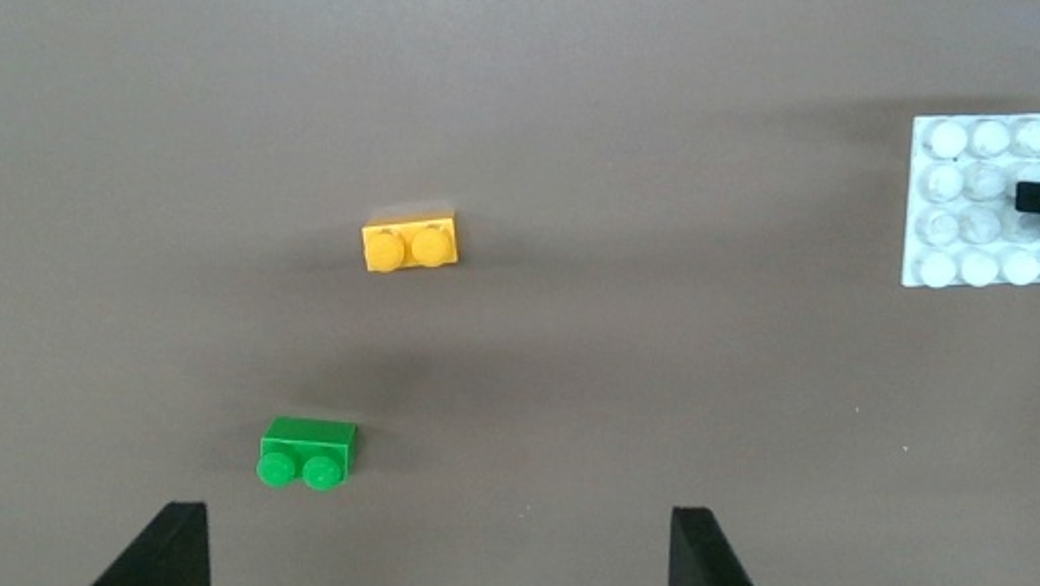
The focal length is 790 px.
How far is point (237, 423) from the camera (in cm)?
59.3
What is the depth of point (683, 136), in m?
0.566
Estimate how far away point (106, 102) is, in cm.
54.7
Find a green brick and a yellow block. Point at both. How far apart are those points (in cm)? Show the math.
Green brick: at (309, 451), depth ≈ 55.9 cm
Yellow block: at (402, 243), depth ≈ 53.1 cm
Offset across the image ≈ 16.5 cm
Depth offset = 55.9 − 53.1 = 2.8 cm
Distance = √(offset across the image² + depth offset²) = √(16.5² + 2.8²) = 16.7 cm
